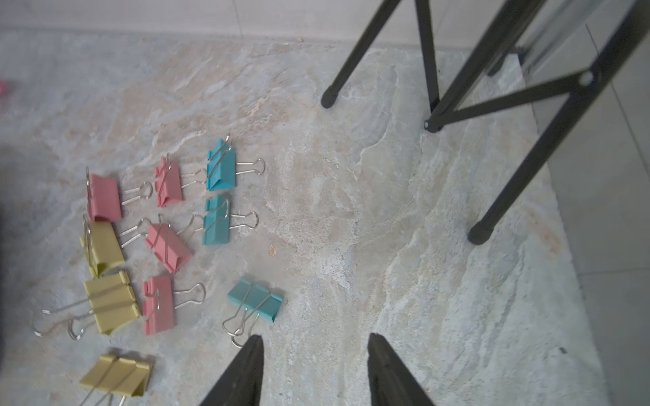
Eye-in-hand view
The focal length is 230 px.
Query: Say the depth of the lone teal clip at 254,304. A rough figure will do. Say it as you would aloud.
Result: twenty-three centimetres
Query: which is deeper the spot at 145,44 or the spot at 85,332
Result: the spot at 145,44
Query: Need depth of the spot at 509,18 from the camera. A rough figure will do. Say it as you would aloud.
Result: eighteen centimetres
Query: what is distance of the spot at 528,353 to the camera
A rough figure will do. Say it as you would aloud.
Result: twenty-three centimetres
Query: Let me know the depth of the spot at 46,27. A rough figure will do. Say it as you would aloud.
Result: thirty-seven centimetres
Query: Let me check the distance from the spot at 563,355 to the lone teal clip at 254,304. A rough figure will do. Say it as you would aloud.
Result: thirty-two centimetres
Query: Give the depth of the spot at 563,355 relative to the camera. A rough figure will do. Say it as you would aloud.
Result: twenty-three centimetres
